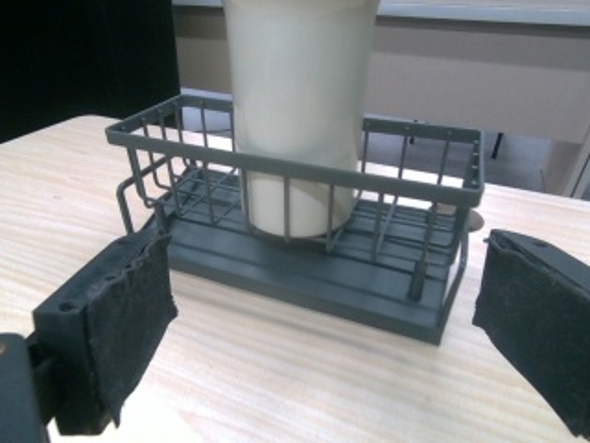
<question>Order the basket at (x=303, y=229) and the tumbler at (x=297, y=102) by distance to the camera: which is closest?</question>
<answer>the tumbler</answer>
<question>How far is the spot at (x=50, y=353) from me, looking through this camera?</question>
<answer>6.2 centimeters</answer>
<question>Determine the distance from the tumbler at (x=297, y=102) to the spot at (x=297, y=200).</question>
<answer>6.0 centimeters</answer>
<question>Along the viewing direction, how far away is the spot at (x=297, y=200)?</question>
<answer>24.2 centimeters</answer>
